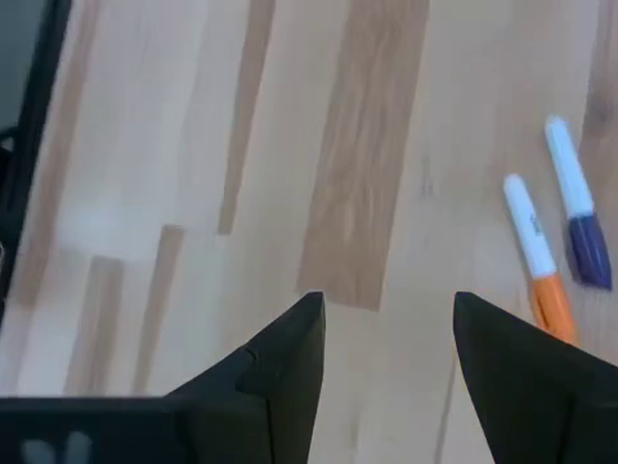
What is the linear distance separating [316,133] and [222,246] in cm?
8.4

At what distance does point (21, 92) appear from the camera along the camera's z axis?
295 millimetres

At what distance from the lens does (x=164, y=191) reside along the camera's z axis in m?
0.260

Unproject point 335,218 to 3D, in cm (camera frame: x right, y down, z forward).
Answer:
(1.5, -0.7, 23.0)

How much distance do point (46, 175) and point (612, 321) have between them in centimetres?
33.7

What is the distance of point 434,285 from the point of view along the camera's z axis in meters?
0.212

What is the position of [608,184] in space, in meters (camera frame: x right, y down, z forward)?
(0.149, -0.023, 0.194)

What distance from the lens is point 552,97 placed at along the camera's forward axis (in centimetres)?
20.5

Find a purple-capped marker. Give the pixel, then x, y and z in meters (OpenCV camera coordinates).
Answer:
(576, 203), at (0.128, -0.014, 0.188)

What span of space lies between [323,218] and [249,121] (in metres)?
0.074

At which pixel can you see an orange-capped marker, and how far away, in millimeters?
(537, 255), 190 millimeters

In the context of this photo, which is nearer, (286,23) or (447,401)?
(447,401)

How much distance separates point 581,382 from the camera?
0.189 ft

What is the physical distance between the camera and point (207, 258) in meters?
0.248

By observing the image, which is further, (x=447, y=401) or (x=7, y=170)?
(x=7, y=170)

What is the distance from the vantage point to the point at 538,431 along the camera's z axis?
0.064 meters

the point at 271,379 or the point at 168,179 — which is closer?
the point at 271,379

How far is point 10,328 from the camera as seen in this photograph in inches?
10.99

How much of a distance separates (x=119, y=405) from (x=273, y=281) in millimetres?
199
